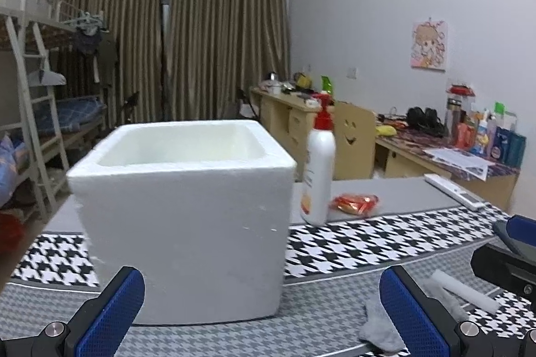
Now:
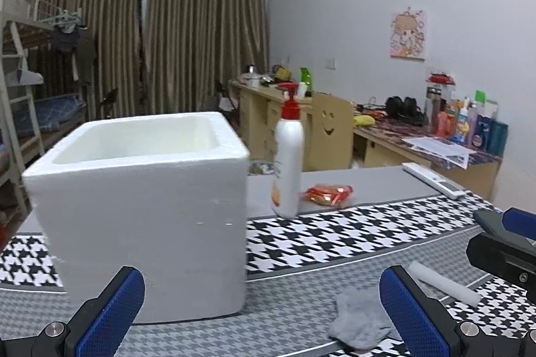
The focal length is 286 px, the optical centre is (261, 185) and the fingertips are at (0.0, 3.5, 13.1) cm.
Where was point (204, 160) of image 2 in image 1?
[255, 168]
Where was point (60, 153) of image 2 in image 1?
[103, 156]
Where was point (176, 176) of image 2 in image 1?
[221, 183]
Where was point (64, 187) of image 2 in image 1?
[110, 189]
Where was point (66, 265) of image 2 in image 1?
[106, 265]
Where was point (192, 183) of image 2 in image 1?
[237, 189]
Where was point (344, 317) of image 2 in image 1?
[373, 321]
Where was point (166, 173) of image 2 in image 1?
[212, 180]
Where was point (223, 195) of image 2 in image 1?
[268, 202]
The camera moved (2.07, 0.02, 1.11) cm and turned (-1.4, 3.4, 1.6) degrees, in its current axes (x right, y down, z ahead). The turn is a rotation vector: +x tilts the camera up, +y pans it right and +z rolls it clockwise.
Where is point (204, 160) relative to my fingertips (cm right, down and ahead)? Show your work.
In image 1: (255, 168)
Lens distortion: small
Corrected for the turn = (255, 168) rotated by (1.4, -3.4, -1.6) degrees = (237, 161)
Parallax in x = 237 - 204 = 33 px
Pixels from centre = 237 - 261 = -24 px
Depth = (focal length × move right - pixels from centre × move ahead) / parallax = (286 × 2.07 - (-24) × 1.11) / 33 = (592.02 - (-26.64)) / 33 = 618.66 / 33 = 18.7 cm
Right of the camera = (x - centre x) × depth / focal length = (204 - 261) × 18.7 / 286 = -3.7 cm
Down from the camera = (y - centre y) × depth / focal length = (160 - 185) × 18.7 / 286 = -1.6 cm
Offset = (right, down, depth) - fingertips = (-3.7, -1.6, 18.7) - (0.0, 3.5, 13.1) = (-3.7, -5.1, 5.6) cm
Between the fingers? no
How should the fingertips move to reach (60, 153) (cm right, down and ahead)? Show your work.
In image 1: (103, 156)
Lens distortion: too large to triangulate
Estimated depth ≈ 19.6 cm
Right of the camera ≈ -16.9 cm
Down from the camera ≈ -2.6 cm
Offset = (right, down, depth) - fingertips = (-16.9, -2.6, 19.6) - (0.0, 3.5, 13.1) = (-16.9, -6.1, 6.5) cm
Between the fingers? no
